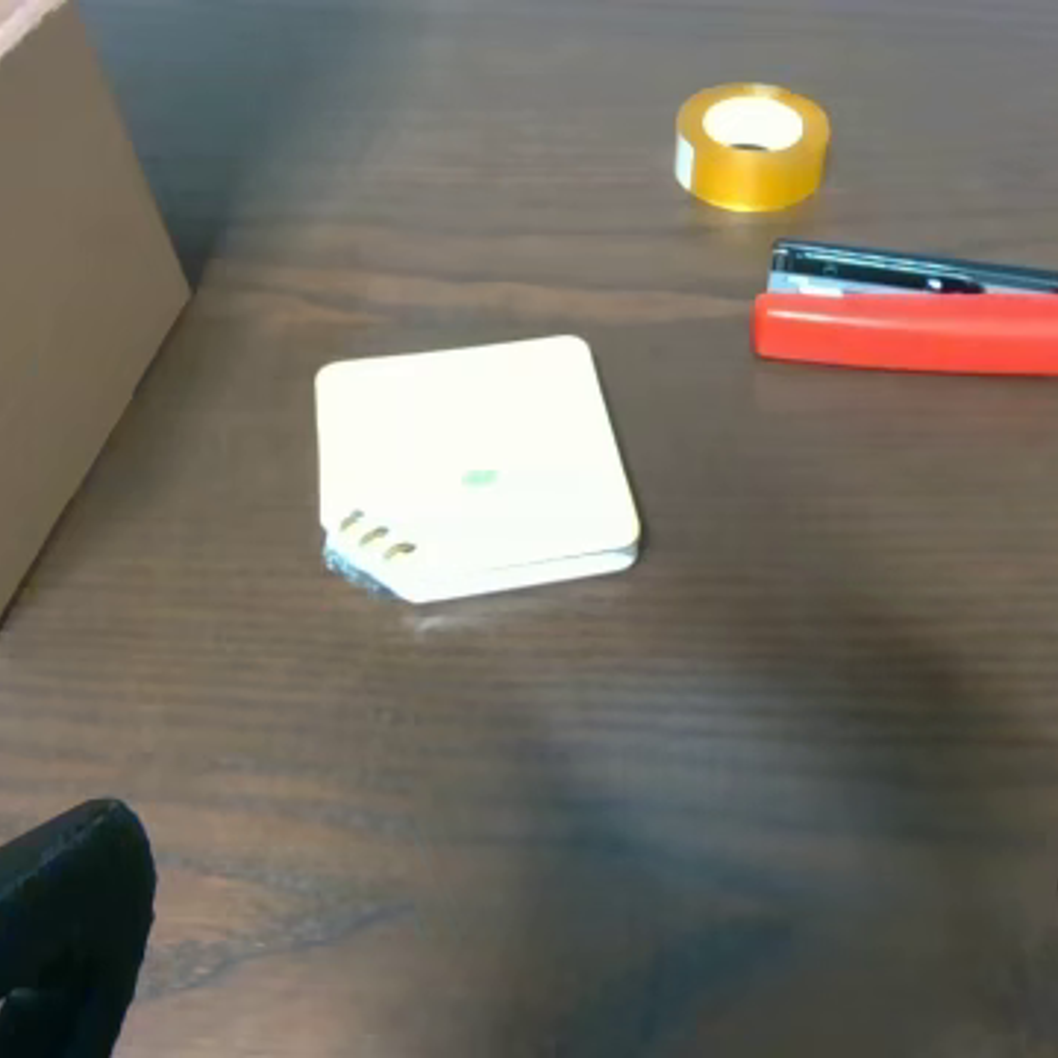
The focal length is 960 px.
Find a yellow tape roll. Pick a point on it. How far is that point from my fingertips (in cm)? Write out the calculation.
Where the fingertips would meet: pixel (591, 875), depth ~ 9.5 cm
Yellow tape roll: pixel (750, 127), depth ~ 35.0 cm
Ahead = object depth - fingertip depth = 35.0 - 9.5 = 25.5 cm
Right of the fingertips ~ 5.8 cm
Down from the fingertips ~ -18.1 cm
Total distance = sqrt(ahead**2 + right**2 + down**2) = sqrt(25.5**2 + 5.8**2 + (-18.1)**2) = 31.8 cm
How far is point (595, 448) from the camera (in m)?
0.26
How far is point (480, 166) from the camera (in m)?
0.36
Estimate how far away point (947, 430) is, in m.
0.28
